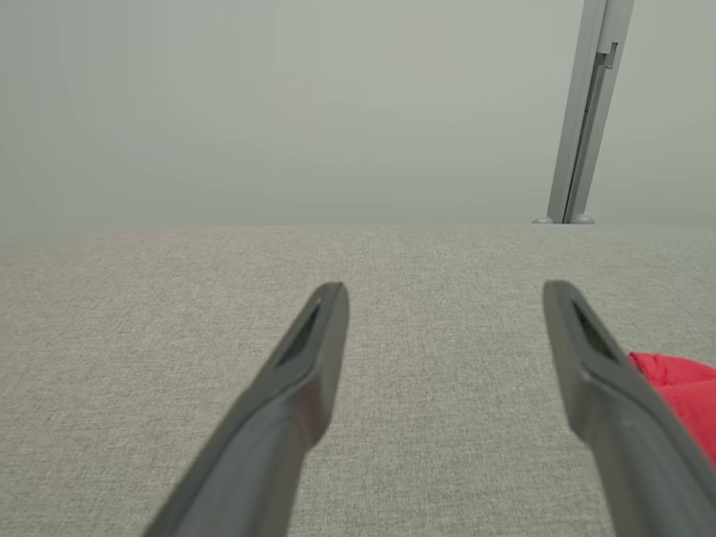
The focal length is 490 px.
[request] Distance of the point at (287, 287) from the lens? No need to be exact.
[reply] roughly 37 centimetres
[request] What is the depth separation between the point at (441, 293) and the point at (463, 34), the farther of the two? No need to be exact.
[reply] roughly 25 centimetres
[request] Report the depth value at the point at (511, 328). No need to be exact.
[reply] roughly 30 centimetres
